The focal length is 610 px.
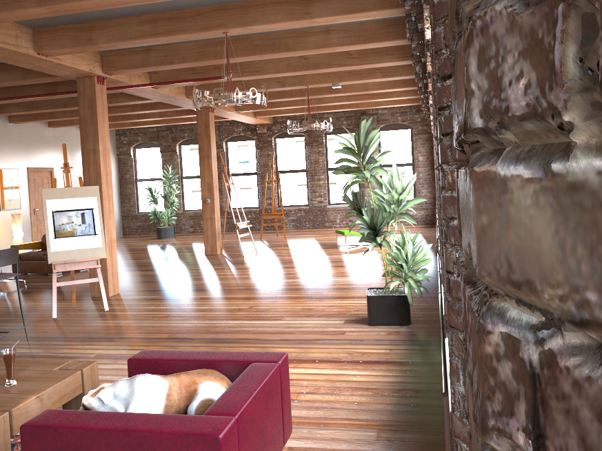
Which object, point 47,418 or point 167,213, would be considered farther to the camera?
point 167,213

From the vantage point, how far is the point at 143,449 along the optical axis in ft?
7.72

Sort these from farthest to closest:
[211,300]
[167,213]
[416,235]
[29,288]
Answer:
[167,213]
[29,288]
[211,300]
[416,235]

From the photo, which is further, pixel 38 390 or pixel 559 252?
pixel 38 390

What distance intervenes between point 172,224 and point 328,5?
12964mm

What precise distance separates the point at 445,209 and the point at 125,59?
735 cm

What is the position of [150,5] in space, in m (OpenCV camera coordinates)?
(-1.55, -2.27, 6.16)

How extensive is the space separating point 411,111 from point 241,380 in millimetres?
14385

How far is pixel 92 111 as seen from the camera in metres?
8.32

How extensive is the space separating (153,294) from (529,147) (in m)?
8.64

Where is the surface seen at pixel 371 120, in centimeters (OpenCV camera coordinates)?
(70, -105, 605)

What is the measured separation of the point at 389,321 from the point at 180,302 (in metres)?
2.99

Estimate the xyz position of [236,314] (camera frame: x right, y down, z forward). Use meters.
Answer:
(-0.74, 1.02, 7.03)

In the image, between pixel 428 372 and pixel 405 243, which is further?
pixel 405 243

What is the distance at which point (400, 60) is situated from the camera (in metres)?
8.81

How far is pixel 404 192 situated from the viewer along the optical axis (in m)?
5.92

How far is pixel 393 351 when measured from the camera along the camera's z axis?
528cm

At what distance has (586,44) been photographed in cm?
23

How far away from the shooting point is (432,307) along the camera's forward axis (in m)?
6.88

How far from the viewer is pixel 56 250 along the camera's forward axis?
24.5 feet

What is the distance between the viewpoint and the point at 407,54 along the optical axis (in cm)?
878

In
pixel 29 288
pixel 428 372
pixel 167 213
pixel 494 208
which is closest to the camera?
pixel 494 208

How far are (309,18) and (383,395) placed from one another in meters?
3.78
